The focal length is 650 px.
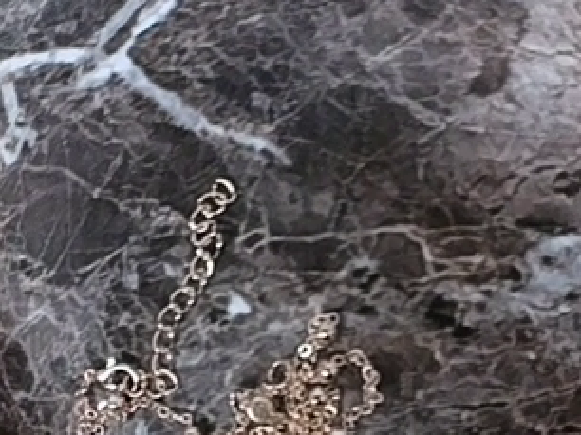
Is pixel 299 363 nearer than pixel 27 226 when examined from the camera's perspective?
Yes

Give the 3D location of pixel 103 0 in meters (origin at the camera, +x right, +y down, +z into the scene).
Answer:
(-0.042, -0.048, 0.135)

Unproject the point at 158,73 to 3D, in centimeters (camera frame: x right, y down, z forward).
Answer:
(-2.6, -2.8, 12.6)

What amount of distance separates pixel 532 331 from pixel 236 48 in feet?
0.24

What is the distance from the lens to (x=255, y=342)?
10.8cm

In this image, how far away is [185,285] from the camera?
113mm

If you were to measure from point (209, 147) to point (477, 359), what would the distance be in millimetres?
60

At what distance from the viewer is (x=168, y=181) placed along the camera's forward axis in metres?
0.12

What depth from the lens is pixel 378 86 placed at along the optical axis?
0.359ft

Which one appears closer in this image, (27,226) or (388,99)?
(388,99)

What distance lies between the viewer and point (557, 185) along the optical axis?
3.78 inches

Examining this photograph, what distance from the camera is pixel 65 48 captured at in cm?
13.6

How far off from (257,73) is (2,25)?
74mm

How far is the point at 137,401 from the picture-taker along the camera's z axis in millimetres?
113

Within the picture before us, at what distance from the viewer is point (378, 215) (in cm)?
10.5

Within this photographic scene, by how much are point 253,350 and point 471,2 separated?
0.07 metres

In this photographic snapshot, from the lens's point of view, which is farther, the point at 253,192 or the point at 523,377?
the point at 253,192

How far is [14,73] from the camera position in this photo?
5.53 inches

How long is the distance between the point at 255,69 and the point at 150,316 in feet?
0.16

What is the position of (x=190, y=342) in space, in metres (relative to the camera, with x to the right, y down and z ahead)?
(-0.018, 0.022, 0.112)

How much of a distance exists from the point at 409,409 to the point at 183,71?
0.246 ft
